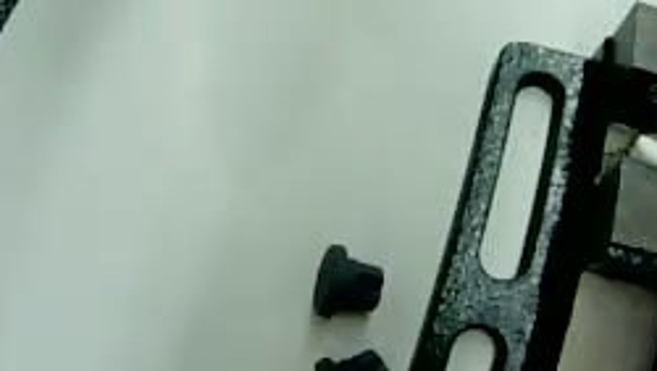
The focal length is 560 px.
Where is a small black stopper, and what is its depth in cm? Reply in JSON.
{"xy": [348, 282], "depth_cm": 13.0}
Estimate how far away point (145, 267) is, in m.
0.147
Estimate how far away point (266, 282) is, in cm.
14.2
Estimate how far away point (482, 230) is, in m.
0.138
